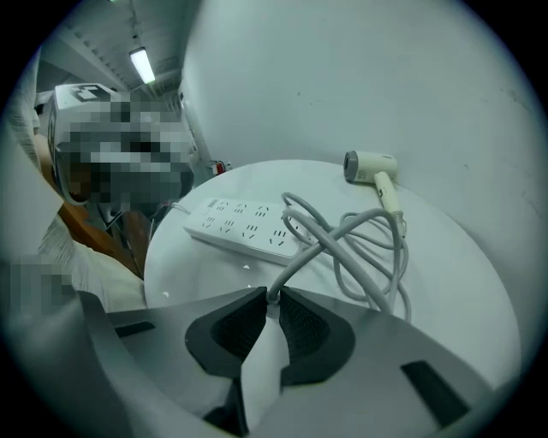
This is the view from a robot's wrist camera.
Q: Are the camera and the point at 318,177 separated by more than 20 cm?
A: Yes.
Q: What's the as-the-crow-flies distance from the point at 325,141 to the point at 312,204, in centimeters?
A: The distance is about 26.8 cm.
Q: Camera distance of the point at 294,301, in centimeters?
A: The point at 294,301 sits about 8.3 cm away.
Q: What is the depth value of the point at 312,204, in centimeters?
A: About 24.6 cm from the camera.
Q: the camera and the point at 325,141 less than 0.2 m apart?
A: No.
